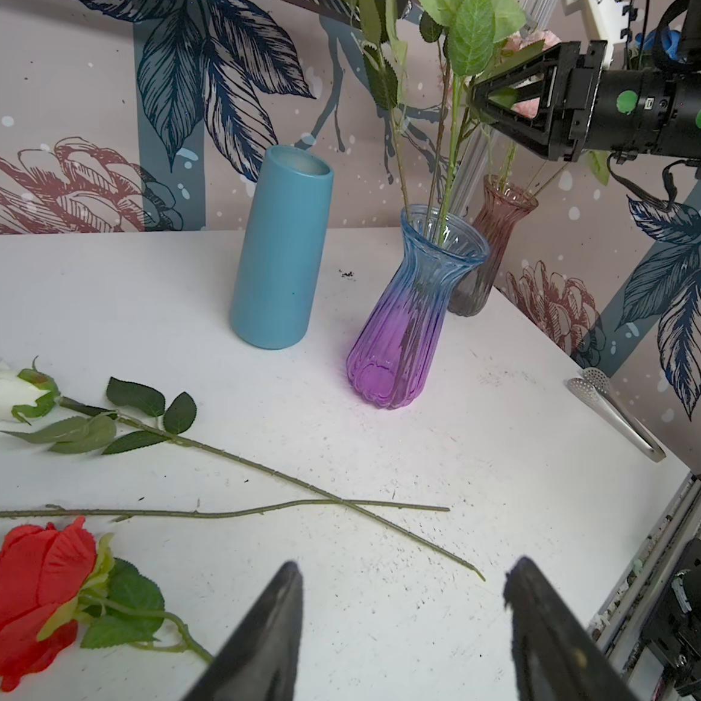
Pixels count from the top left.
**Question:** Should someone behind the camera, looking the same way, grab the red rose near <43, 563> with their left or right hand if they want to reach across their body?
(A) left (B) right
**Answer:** B

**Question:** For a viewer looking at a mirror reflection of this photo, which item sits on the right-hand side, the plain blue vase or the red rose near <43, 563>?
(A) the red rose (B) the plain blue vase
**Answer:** A

